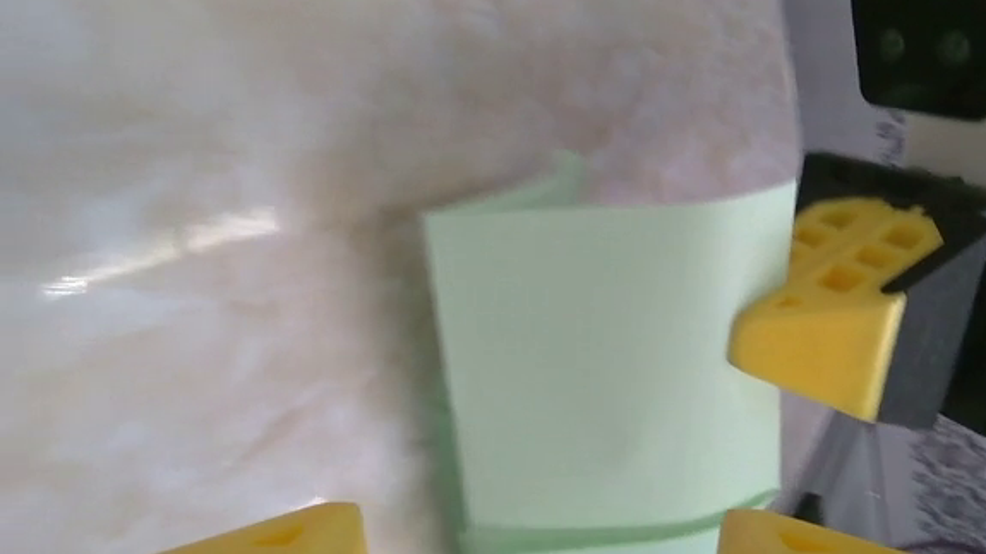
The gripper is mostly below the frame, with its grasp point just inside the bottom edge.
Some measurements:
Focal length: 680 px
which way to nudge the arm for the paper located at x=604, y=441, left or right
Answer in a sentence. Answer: The answer is right.
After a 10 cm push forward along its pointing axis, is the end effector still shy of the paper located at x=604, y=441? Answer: No.
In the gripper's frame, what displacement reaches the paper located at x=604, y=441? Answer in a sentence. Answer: It's 1.5 cm to the right, 3.6 cm down and 6.6 cm forward in the gripper's frame.
